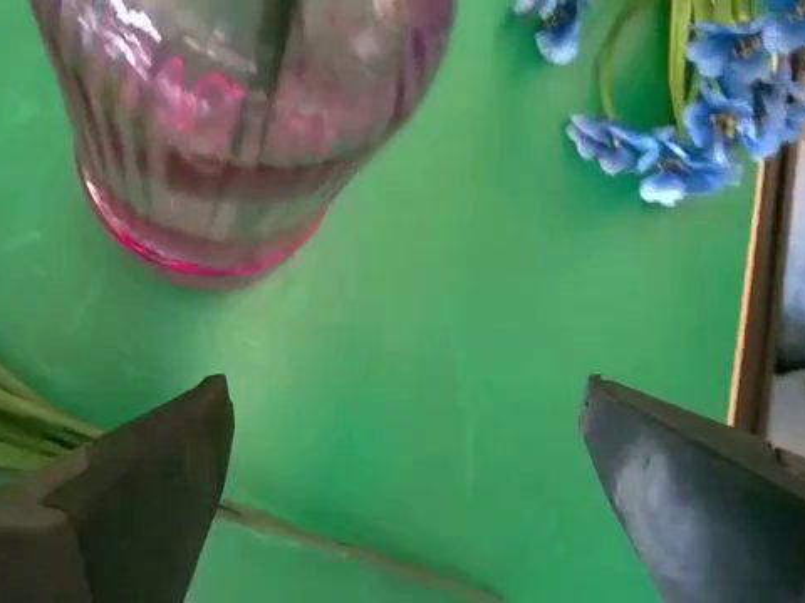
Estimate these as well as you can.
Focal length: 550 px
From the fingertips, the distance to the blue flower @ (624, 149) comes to 15.2 centimeters.
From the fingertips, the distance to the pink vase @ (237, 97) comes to 6.7 centimeters.
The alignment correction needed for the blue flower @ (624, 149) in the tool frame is 8.8 centimeters to the right and 4.1 centimeters up.
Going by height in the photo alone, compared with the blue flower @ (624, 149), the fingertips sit lower.
